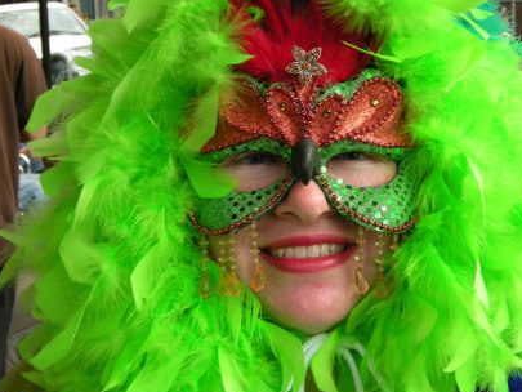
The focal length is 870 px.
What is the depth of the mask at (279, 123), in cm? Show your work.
Edges: (203, 150), (411, 150)
Physical span ≈ 13.1 cm
Span in pixels = 411 − 203 = 208 px
Distance from the camera = focal length × physical span ÷ span in pixels = 870 × 13.1 ÷ 208 = 54.8 cm
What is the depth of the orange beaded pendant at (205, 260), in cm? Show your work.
Edges: (204, 235), (204, 298)
Physical span ≈ 4.1 cm
Span in pixels = 298 − 235 = 63 px
Distance from the camera = focal length × physical span ÷ span in pixels = 870 × 4.1 ÷ 63 = 56.6 cm
